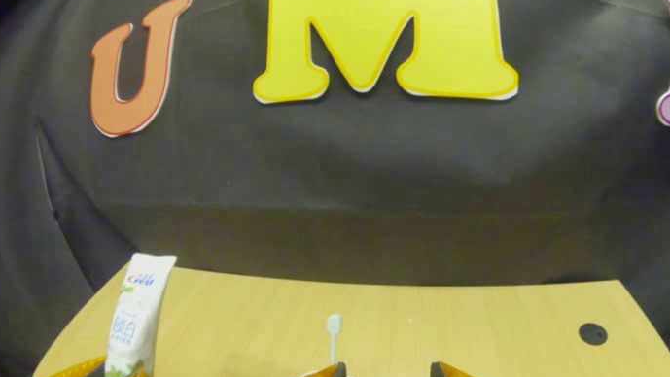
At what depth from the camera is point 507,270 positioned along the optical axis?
0.43 meters

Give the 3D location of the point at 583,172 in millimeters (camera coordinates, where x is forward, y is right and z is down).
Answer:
(331, 319, -44)

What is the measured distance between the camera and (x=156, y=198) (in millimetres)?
532

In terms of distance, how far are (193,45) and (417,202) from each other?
1.441ft

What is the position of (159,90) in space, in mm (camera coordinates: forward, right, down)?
(462, -296, -202)

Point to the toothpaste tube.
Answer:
(135,318)

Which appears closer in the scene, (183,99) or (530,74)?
(530,74)

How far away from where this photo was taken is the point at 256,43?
39.8 cm

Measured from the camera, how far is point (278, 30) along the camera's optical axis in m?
0.38

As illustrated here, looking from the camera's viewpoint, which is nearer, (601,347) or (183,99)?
(601,347)

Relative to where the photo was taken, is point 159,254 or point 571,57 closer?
point 571,57

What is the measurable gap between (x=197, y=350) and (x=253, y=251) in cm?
20.9

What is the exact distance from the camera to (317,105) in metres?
0.40

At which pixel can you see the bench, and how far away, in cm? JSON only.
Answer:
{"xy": [507, 342], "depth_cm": 32.8}

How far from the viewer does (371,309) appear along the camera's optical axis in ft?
1.45

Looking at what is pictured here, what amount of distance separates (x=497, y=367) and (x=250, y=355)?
32.3cm

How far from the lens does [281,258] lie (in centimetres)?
51.6

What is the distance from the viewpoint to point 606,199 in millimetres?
336

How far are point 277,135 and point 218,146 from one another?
0.330 ft
